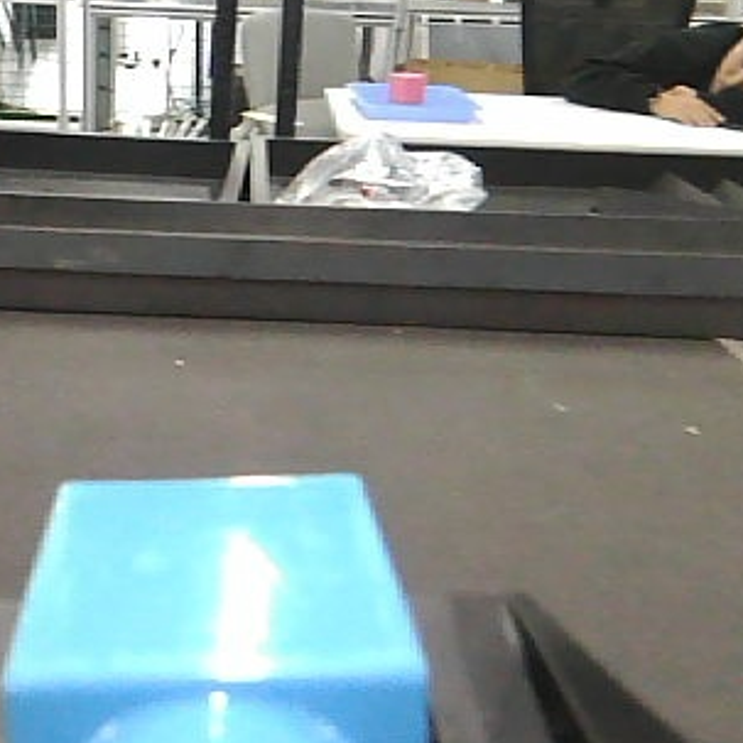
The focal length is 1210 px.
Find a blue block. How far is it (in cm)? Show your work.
Position in the image: (219, 673)
Edges: (8, 733), (428, 730)
Size in pixels = √((428 − 8)² + (733 − 730)²) = 420 px
True size ≈ 3.0 cm
Depth = focal length × true size / size in pixels = 1210 × 3.0 / 420 = 8.6 cm
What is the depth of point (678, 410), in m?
0.91
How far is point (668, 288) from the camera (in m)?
1.04
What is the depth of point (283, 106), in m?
1.97
